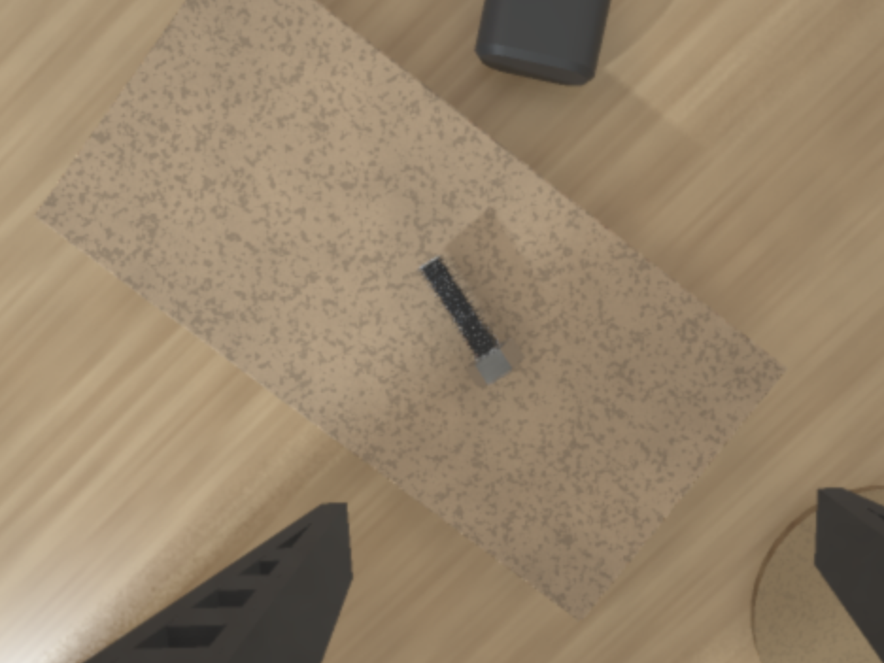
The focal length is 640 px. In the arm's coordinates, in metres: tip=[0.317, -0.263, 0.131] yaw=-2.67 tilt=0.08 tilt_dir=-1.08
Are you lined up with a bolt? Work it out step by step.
Bolt: at (478, 337)
Where the gripper would land: (556, 412)
Gap right in the image ≈ -0.023 m
Gap up in the image ≈ 0.027 m
Image right, in the arm's axes = (cos(yaw), sin(yaw)) = (cos(-2.67), sin(-2.67)) = (-0.891, -0.454)
Image up, in the arm's axes = (-sin(yaw), cos(yaw)) = (0.454, -0.891)
Move = gap right × image right + gap up × image up = -0.023 × (-0.891, -0.454) + 0.027 × (0.454, -0.891) = (0.033, -0.014) m
New position = tip + move = (0.317, -0.263) + (0.033, -0.014) = (0.350, -0.277) m
Length of the move = √(0.033² + (-0.014)²) = 0.036 m
Lined up (within 0.02 m)? 0.036 ≥ 0.02, so no
